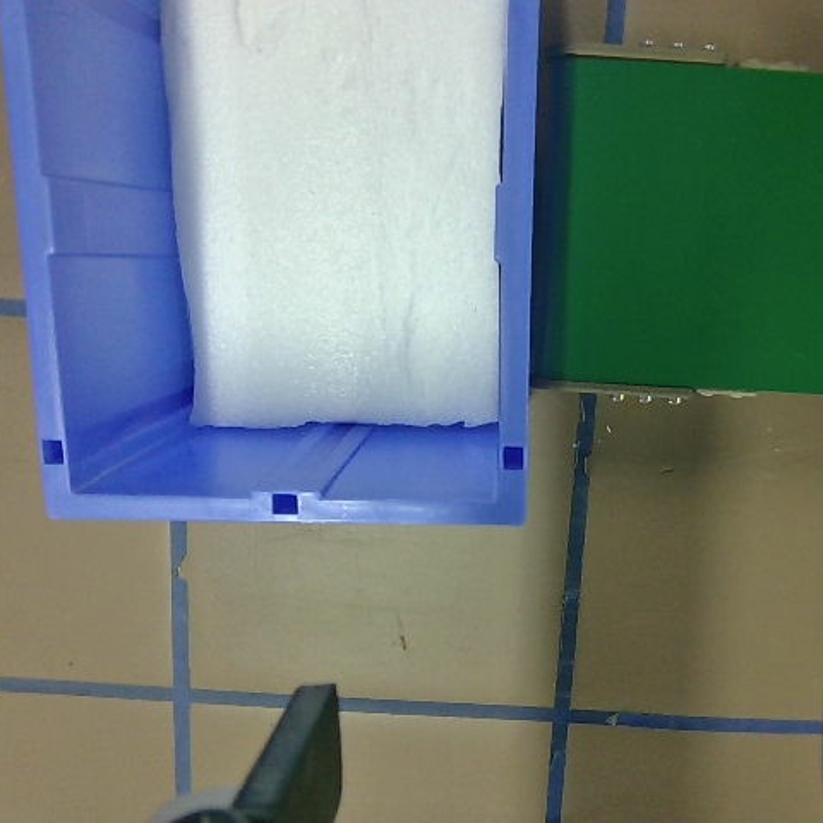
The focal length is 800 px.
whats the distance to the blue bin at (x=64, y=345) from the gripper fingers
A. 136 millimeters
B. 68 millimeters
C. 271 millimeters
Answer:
C.
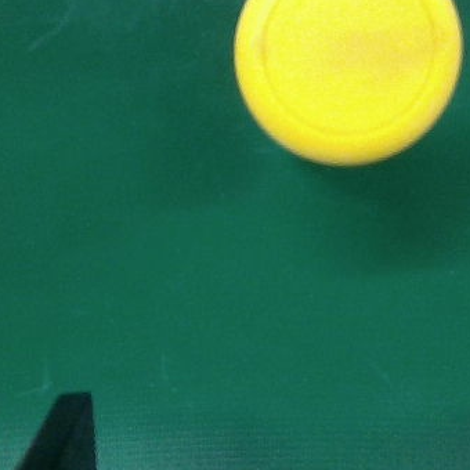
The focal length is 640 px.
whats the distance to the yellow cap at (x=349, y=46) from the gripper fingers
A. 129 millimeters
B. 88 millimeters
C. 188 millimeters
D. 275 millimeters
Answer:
B.
